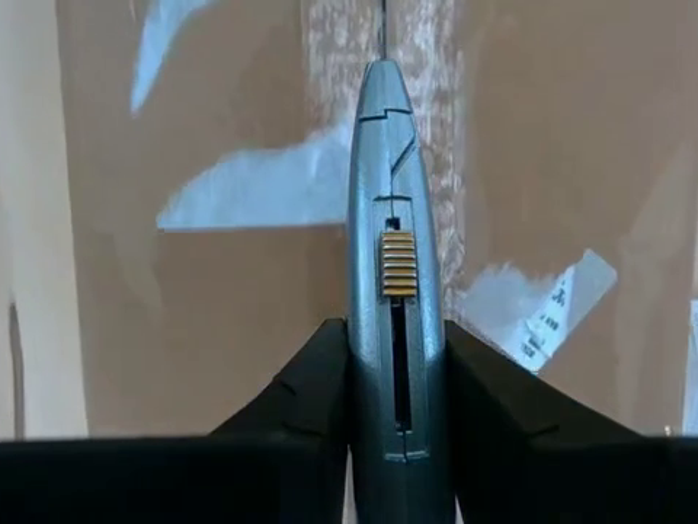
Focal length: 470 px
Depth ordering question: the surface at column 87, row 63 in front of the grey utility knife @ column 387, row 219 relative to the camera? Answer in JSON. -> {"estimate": false}
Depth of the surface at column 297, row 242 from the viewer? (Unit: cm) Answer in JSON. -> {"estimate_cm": 15.8}
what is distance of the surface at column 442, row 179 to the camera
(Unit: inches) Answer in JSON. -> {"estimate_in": 6.1}
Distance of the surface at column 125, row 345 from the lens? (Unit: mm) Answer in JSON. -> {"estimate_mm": 162}
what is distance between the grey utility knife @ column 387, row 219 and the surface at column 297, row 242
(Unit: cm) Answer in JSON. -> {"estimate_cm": 7.0}
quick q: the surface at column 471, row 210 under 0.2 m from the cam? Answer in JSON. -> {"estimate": true}
